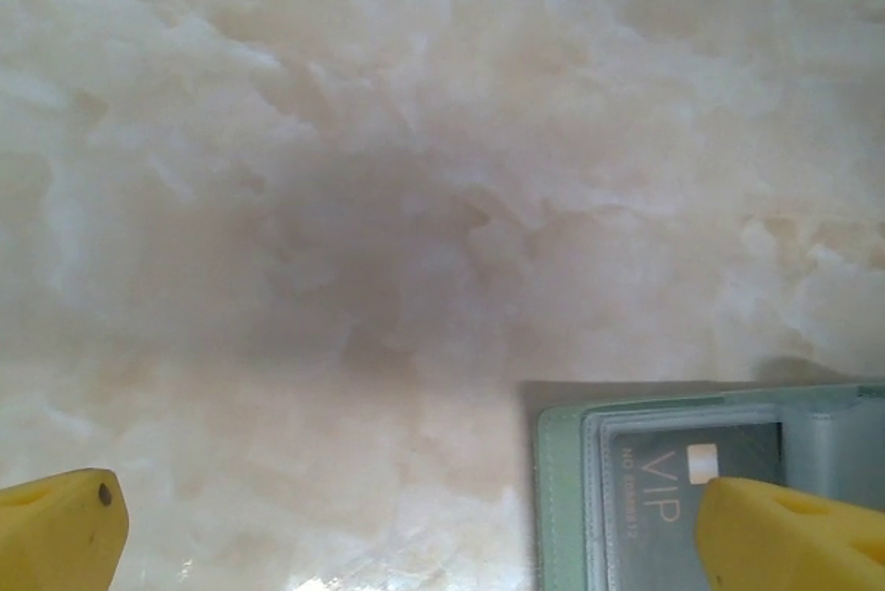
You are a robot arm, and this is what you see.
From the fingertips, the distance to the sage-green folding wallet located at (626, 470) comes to 3.9 inches.
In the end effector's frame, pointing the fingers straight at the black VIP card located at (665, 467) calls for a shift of 2.9 inches to the right and 1.8 inches down.
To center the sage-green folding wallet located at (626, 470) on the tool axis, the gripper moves 2.5 inches to the right and 1.9 inches down.
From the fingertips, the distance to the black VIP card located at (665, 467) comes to 4.1 inches.
